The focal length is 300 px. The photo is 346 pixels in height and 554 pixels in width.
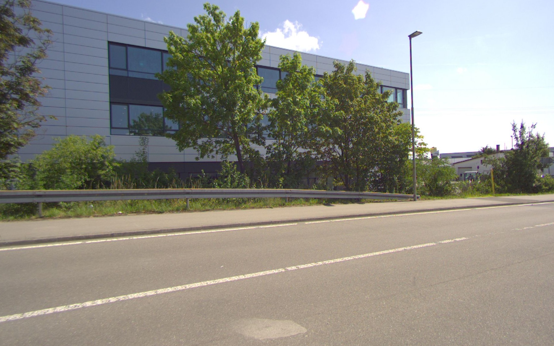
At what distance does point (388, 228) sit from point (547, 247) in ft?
10.3

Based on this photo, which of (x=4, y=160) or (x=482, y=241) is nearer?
(x=482, y=241)

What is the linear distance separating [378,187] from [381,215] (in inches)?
268

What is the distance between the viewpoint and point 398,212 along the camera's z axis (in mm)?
11324

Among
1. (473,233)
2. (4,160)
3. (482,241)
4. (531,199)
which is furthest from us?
(531,199)

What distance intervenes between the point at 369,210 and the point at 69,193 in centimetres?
952

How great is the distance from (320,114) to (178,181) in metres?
7.99

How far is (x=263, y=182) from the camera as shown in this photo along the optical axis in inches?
532

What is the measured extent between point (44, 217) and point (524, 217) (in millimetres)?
14830

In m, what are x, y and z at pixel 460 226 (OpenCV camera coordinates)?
(5.02, 1.42, 8.42)

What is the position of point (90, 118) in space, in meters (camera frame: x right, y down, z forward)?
(-13.36, -3.79, 21.73)

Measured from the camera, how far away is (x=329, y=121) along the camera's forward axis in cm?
1544

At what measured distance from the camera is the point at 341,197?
1449 cm

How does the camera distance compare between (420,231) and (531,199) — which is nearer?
(420,231)

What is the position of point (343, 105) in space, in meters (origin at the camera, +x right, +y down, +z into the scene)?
(3.72, -3.66, 17.17)

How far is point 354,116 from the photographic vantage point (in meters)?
15.2

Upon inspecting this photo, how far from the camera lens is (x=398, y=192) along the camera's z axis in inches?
617

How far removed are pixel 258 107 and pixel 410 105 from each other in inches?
306

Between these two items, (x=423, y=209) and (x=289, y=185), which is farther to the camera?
(x=289, y=185)

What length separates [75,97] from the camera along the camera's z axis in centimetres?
2128

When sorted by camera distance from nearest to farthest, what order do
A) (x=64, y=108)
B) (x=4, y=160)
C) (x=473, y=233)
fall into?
(x=473, y=233)
(x=4, y=160)
(x=64, y=108)

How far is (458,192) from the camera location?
20.0 m

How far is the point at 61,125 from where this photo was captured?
20.8m
